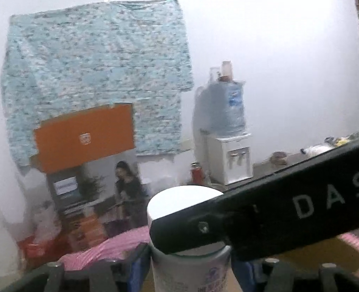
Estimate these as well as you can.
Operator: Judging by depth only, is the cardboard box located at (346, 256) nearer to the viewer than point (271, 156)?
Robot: yes
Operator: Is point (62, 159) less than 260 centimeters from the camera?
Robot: yes
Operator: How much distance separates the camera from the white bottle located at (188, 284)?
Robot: Approximately 12.4 centimeters.
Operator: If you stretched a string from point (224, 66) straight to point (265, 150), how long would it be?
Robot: Approximately 90.0 centimeters.
